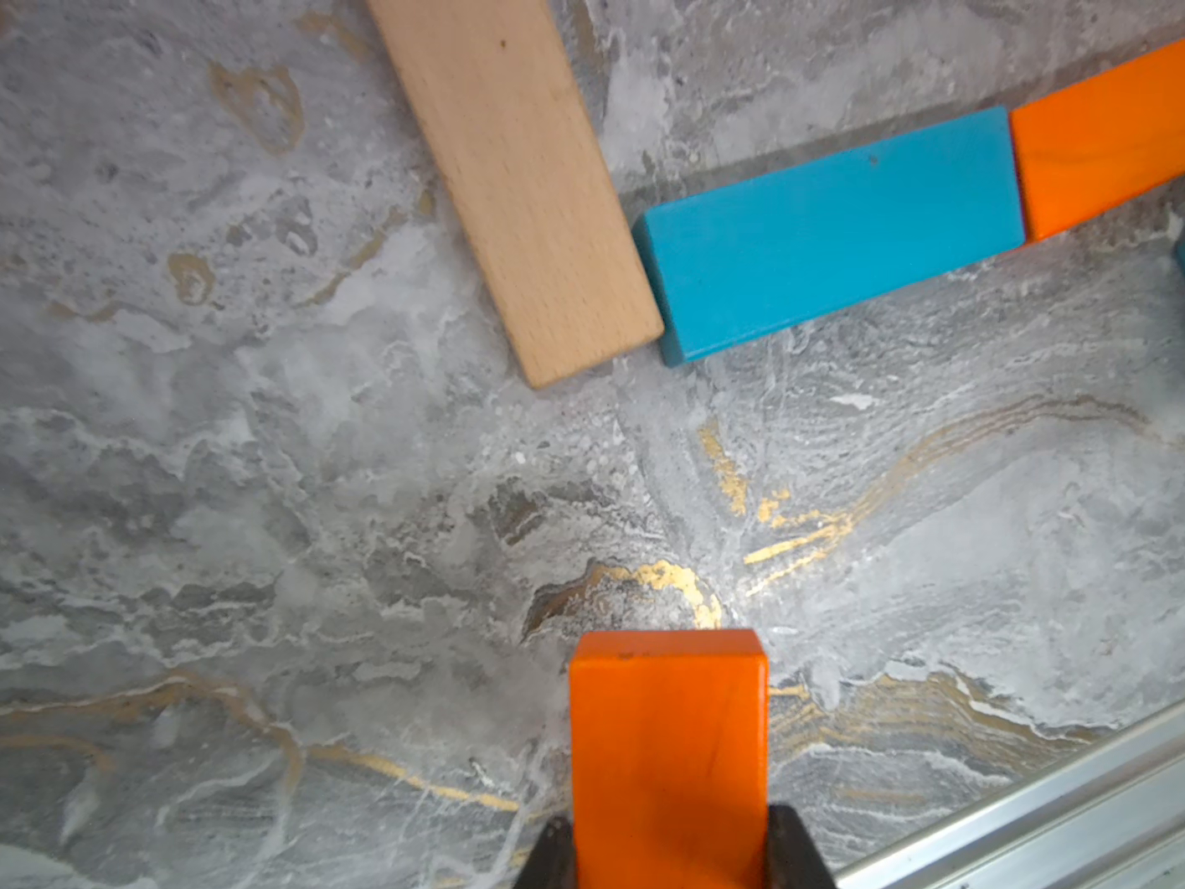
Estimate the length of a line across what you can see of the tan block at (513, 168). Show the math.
Physical size ≈ 3.0 cm
Edge pixels: (450, 196), (595, 134)
Size in the image = √((595 - 450)² + (196 - 134)²) = 158 px
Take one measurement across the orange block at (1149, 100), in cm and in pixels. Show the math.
Physical size ≈ 3.0 cm
Edge pixels: (1132, 61), (1181, 175)
Size in the image = √((1181 - 1132)² + (175 - 61)²) = 124 px
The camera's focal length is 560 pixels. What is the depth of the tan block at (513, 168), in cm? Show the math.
Depth = focal length × physical size / size in the image = 560 × 3.0 / 158 = 10.6 cm
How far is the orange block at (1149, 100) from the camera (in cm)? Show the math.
Depth = focal length × physical size / size in the image = 560 × 3.0 / 124 = 13.5 cm
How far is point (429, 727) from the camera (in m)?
0.134
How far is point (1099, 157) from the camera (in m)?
0.141
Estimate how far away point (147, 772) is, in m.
0.120
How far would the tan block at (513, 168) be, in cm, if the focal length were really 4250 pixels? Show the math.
Depth = focal length × physical size / size in the image = 4250 × 3.0 / 158 = 80.7 cm
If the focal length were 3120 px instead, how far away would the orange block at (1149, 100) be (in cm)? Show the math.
Depth = focal length × physical size / size in the image = 3120 × 3.0 / 124 = 75.5 cm
